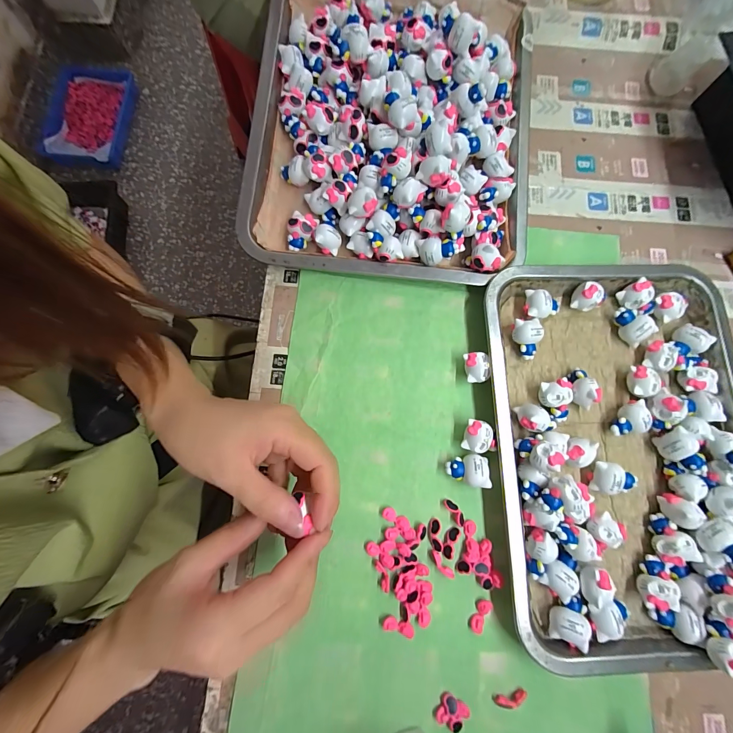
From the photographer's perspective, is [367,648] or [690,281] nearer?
[367,648]

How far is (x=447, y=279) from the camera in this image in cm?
29.8

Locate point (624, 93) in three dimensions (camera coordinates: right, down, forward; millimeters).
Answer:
(280, -296, 362)

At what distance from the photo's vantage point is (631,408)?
0.904 feet

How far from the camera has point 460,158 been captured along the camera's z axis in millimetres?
295

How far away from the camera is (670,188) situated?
0.337 metres

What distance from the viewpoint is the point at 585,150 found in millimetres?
348

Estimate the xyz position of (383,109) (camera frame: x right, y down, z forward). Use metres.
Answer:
(0.015, -0.225, 0.292)

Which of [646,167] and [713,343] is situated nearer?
[713,343]

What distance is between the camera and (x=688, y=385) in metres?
0.285

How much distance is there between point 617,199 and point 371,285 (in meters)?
0.265

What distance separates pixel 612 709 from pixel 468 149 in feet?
1.508

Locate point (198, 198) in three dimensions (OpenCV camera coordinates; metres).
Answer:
(-0.609, -0.609, 1.208)

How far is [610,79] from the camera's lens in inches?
14.29

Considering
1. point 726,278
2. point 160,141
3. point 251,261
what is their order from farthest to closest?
point 160,141
point 251,261
point 726,278

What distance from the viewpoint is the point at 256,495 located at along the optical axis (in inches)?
7.27

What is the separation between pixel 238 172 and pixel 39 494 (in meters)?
1.332

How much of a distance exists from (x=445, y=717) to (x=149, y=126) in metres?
1.845

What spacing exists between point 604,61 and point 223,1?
670 mm

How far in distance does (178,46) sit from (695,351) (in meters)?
2.042

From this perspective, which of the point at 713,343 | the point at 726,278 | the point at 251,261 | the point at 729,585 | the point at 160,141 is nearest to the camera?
the point at 729,585

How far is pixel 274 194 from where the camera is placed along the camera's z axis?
326 millimetres
